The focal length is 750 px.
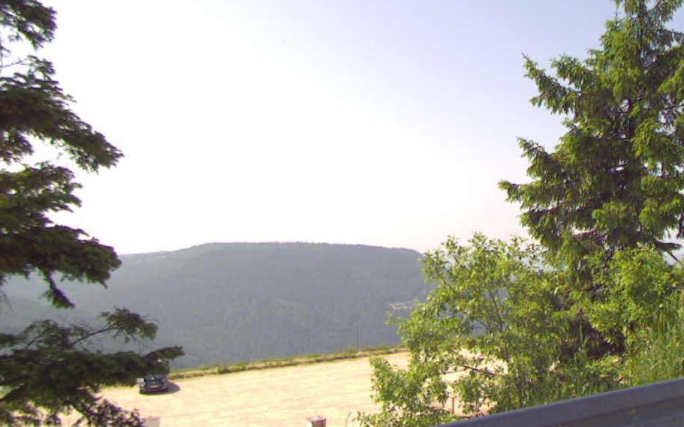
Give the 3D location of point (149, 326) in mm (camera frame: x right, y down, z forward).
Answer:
(-1753, 1011, 7048)

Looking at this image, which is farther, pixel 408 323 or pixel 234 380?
pixel 234 380

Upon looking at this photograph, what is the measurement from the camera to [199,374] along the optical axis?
48.4 meters

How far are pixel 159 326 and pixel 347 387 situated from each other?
37.8m

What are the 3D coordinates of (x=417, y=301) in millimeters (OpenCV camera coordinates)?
(909, 991, 8661)

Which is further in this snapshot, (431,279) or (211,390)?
(211,390)

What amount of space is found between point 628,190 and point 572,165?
3.19 feet

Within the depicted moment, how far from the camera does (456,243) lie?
7.86 meters

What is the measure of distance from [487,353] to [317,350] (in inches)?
1832

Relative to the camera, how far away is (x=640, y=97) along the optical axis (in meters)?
11.3

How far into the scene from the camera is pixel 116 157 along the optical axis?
21.1 feet

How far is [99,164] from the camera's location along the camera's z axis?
21.2ft

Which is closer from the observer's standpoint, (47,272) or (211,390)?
(47,272)

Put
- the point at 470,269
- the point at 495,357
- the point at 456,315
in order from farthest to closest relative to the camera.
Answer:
1. the point at 456,315
2. the point at 470,269
3. the point at 495,357

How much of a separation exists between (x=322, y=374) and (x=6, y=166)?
133 ft

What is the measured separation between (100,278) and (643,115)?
29.5ft

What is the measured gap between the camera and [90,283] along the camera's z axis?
5.84 meters

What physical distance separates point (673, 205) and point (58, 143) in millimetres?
8454

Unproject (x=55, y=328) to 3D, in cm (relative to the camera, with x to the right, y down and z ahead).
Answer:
(-270, 106, 737)

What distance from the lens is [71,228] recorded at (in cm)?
664

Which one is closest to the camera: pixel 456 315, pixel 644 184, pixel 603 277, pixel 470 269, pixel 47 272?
pixel 47 272

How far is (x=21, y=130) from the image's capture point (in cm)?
585

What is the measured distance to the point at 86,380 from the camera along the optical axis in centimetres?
4645
